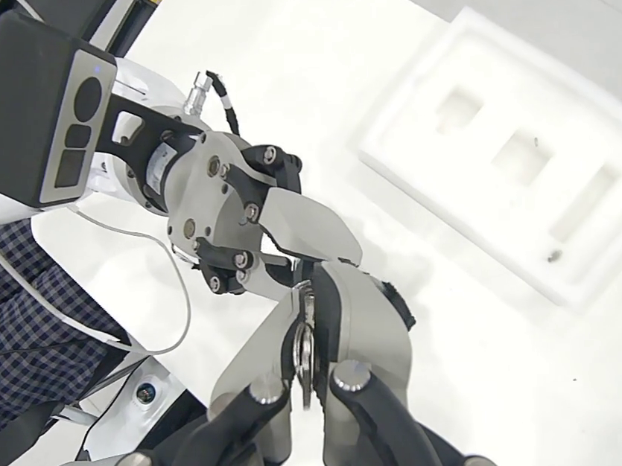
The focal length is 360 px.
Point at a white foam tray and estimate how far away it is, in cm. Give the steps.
Location: (538, 165)
Edges: (466, 236), (582, 77)
Size in pixels = √((582 - 466)² + (236 - 77)²) = 197 px
Actual size ≈ 21.4 cm
Distance from the camera = focal length × actual size / size in pixels = 360 × 21.4 / 197 = 39.1 cm
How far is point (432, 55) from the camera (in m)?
0.411
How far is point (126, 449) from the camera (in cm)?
81.4
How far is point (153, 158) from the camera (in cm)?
23.1
